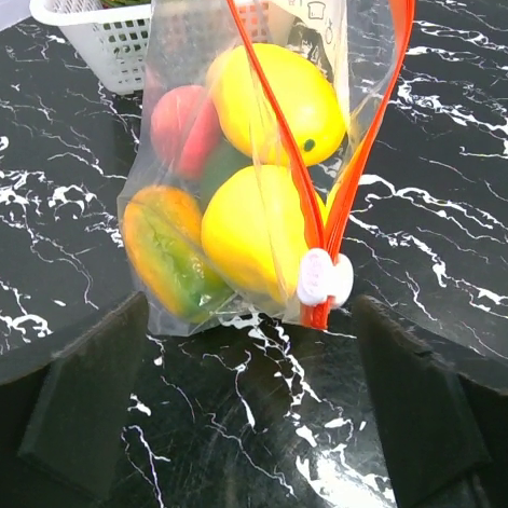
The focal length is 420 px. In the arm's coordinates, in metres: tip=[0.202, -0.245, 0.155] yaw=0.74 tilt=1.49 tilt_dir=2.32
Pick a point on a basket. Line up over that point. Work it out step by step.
Basket: at (94, 29)
Where the gripper would land: (264, 420)
Offset right in the image ≈ -0.148 m
Offset up in the image ≈ 0.310 m
Image right, in the arm's axes = (cos(yaw), sin(yaw)) = (cos(0.74), sin(0.74)) = (0.738, 0.674)
Image up, in the arm's axes = (-sin(yaw), cos(yaw)) = (-0.674, 0.738)
Move = offset right × image right + offset up × image up = -0.148 × (0.738, 0.674) + 0.310 × (-0.674, 0.738) = (-0.318, 0.129) m
Goal = tip + move = (0.202, -0.245) + (-0.318, 0.129) = (-0.116, -0.116) m
Distance to move = √((-0.318)² + 0.129²) = 0.343 m
Lined up to begin with (within 0.02 m)? 0.343 ≥ 0.02, so no
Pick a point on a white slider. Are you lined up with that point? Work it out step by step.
White slider: at (325, 277)
Where the gripper would land: (264, 420)
Offset right in the image ≈ 0.023 m
Offset up in the image ≈ -0.009 m, after correcting for the viewing angle (in raw pixels, the point is above the landing spot)
Image right, in the arm's axes = (cos(yaw), sin(yaw)) = (cos(0.74), sin(0.74)) = (0.738, 0.674)
Image up, in the arm's axes = (-sin(yaw), cos(yaw)) = (-0.674, 0.738)
Move = offset right × image right + offset up × image up = 0.023 × (0.738, 0.674) + (-0.009) × (-0.674, 0.738) = (0.023, 0.009) m
Goal = tip + move = (0.202, -0.245) + (0.023, 0.009) = (0.225, -0.236) m
Distance to move = √(0.023² + 0.009²) = 0.025 m
Lined up (within 0.02 m)? 0.025 ≥ 0.02, so no
